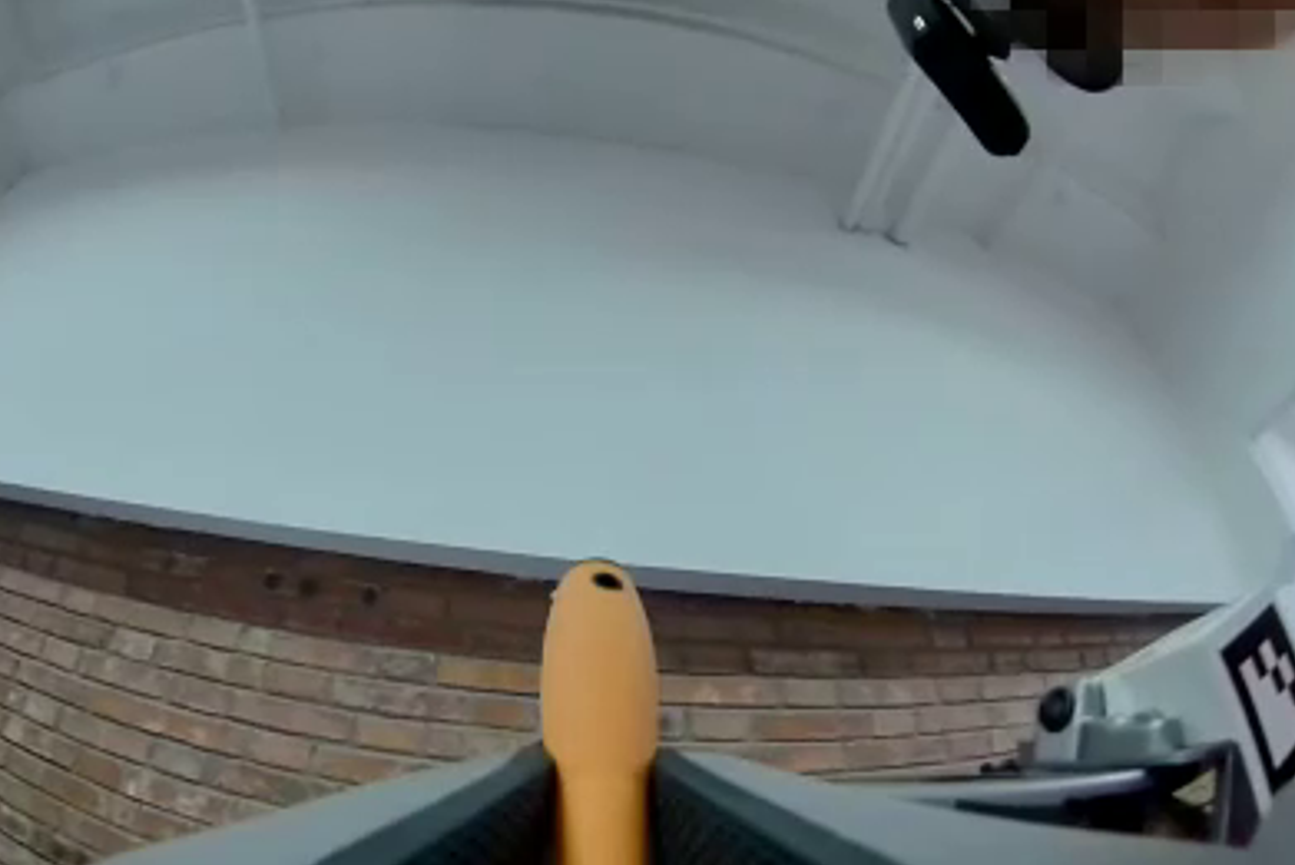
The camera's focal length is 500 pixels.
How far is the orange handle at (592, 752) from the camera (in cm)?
11.2
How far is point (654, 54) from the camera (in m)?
1.390
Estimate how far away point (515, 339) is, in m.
1.027
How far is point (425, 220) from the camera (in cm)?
123.0
